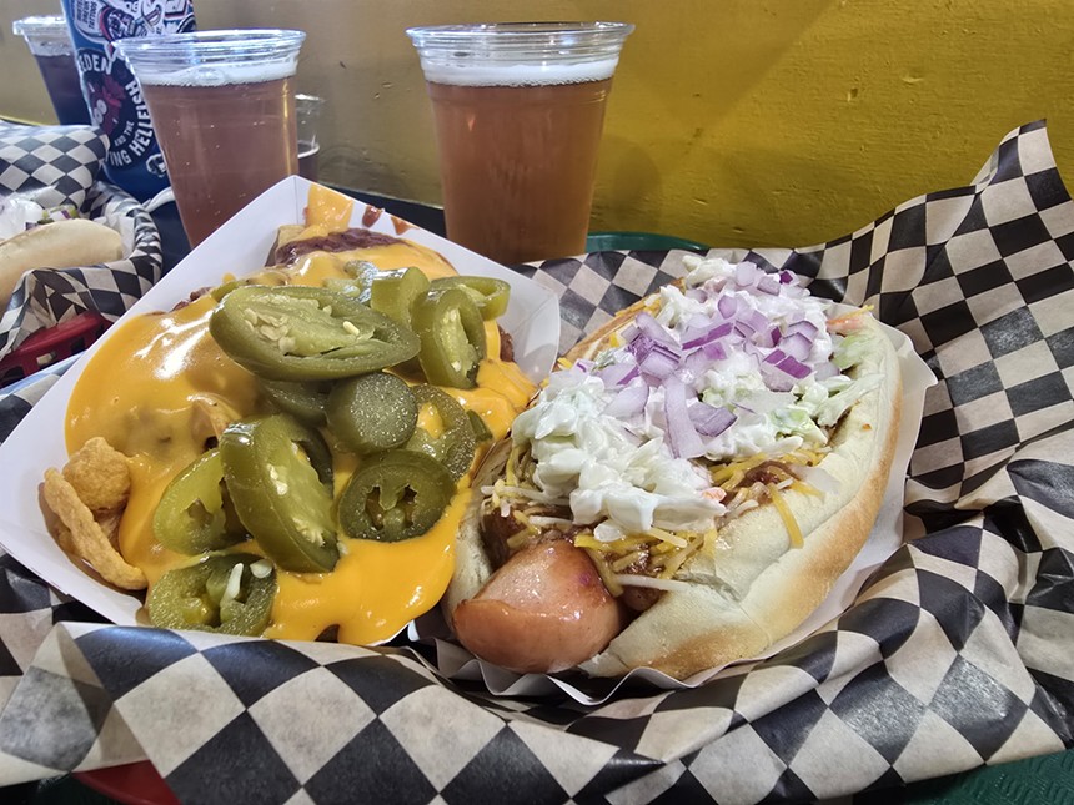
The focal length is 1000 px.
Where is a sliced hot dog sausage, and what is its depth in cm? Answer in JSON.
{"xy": [541, 610], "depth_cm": 21.8}
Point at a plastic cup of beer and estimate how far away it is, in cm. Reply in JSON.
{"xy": [520, 130], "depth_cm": 35.3}
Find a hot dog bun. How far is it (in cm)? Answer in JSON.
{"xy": [741, 551], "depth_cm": 23.9}
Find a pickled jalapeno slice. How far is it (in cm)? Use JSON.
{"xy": [306, 335], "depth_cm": 24.9}
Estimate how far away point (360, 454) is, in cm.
25.0
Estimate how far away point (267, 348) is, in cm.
24.1
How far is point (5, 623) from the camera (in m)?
0.231
